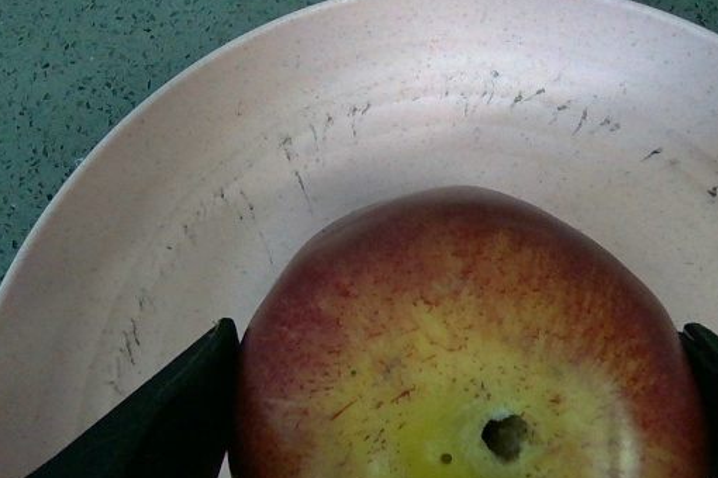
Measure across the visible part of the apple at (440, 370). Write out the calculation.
Actual span: about 6.4 cm
Edges: (240, 370), (689, 370)
Apparent span = 689 - 240 = 449 px
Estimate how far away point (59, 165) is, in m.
0.175
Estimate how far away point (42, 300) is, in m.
0.136
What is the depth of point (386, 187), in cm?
15.9
